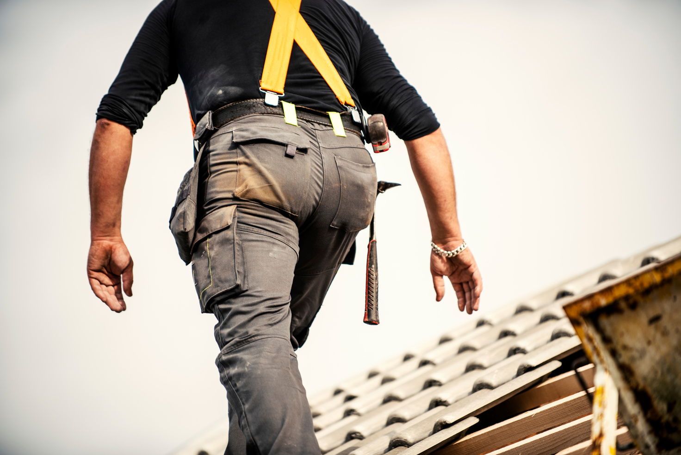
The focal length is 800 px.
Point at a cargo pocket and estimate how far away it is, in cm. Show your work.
Position in the image: (217, 257)
Edges: (212, 312), (221, 208)
Apparent size = √((221 - 212)² + (312 - 208)²) = 104 px
Real size ≈ 21.3 cm
Depth = focal length × real size / apparent size = 800 × 21.3 / 104 = 163.8 cm
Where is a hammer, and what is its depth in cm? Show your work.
Position in the image: (374, 268)
Edges: (368, 323), (382, 180)
Apparent size = √((382 - 368)² + (323 - 180)²) = 144 px
Real size ≈ 35.8 cm
Depth = focal length × real size / apparent size = 800 × 35.8 / 144 = 198.9 cm
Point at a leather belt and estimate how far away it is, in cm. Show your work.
Position in the image: (278, 110)
Edges: (213, 110), (361, 127)
Apparent size = √((361 - 213)² + (127 - 110)²) = 149 px
Real size ≈ 32.8 cm
Depth = focal length × real size / apparent size = 800 × 32.8 / 149 = 176.1 cm
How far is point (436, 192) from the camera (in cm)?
204.8
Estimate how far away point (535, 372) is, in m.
2.038
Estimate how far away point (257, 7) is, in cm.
182.8
